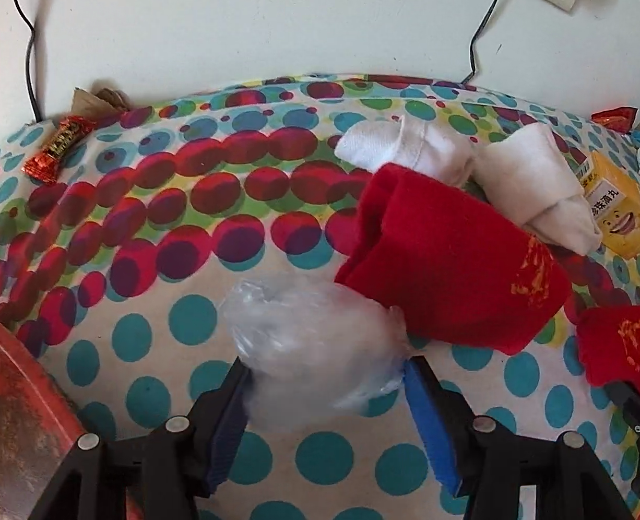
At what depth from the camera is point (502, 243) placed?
0.10 metres

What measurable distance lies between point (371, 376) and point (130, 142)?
8.54 inches

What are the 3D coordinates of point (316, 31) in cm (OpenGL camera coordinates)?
(-0.4, 16.8, -19.1)

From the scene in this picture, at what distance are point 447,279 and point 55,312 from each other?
0.20 m

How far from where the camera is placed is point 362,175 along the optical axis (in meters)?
0.18

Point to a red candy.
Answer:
(56, 150)

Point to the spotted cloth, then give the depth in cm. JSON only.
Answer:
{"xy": [153, 333], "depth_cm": 13.5}

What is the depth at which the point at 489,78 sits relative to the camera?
0.758ft

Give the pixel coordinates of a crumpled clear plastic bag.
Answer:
(304, 338)

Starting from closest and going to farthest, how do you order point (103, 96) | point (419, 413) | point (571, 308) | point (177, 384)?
point (419, 413), point (177, 384), point (571, 308), point (103, 96)

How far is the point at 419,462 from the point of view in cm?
11.5

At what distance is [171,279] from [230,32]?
0.18 metres

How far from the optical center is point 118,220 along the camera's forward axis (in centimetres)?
16.1

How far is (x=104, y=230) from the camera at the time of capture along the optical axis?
15.8cm

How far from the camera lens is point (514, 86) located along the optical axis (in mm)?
236

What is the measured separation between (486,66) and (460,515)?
325 mm

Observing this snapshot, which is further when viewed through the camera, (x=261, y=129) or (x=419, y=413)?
(x=261, y=129)

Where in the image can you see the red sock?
(633, 349)

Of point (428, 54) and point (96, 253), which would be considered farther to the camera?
point (428, 54)

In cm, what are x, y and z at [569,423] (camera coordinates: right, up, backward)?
(13.8, -8.8, -11.9)

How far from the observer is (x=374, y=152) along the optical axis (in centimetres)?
15.3
